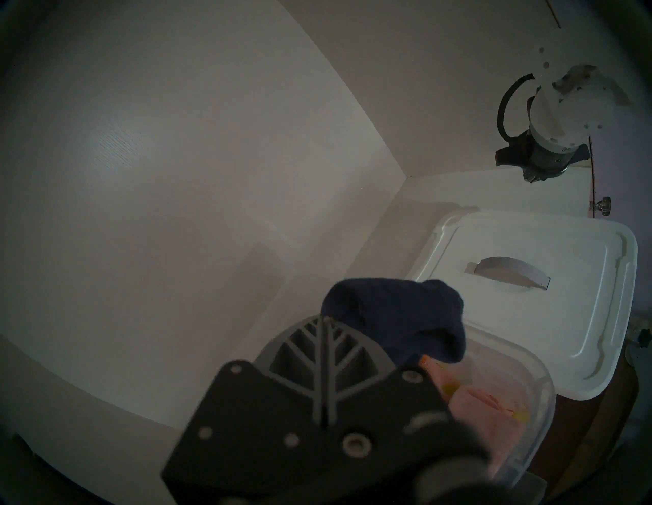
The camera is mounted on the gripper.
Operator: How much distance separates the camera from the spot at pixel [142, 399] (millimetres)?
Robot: 465 millimetres.
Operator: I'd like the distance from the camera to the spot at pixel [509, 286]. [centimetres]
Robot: 39.3 centimetres.
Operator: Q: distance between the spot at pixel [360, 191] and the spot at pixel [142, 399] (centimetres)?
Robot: 75.9 centimetres.
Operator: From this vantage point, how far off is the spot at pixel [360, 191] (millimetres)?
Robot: 723 millimetres.
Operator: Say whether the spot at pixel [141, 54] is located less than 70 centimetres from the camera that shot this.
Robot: Yes.
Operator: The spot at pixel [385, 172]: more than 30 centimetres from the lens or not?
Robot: Yes.
